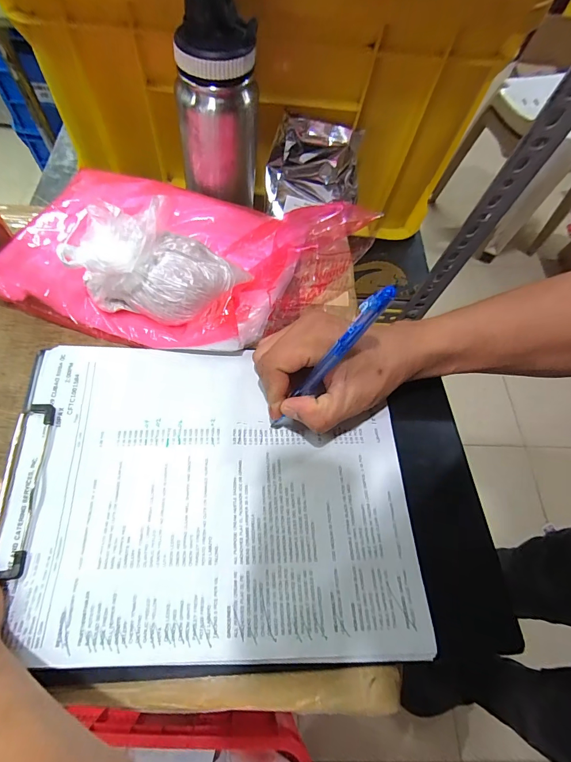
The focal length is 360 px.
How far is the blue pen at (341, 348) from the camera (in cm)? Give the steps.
Opposite edges: (391, 285), (273, 428)
Real size parallel to the image plane: about 12.5 cm
Apparent size = sqrt((391 - 273)^2 + (428 - 285)^2) = 185 px
Depth = focal length * real size / apparent size = 360 * 12.5 / 185 = 24.3 cm
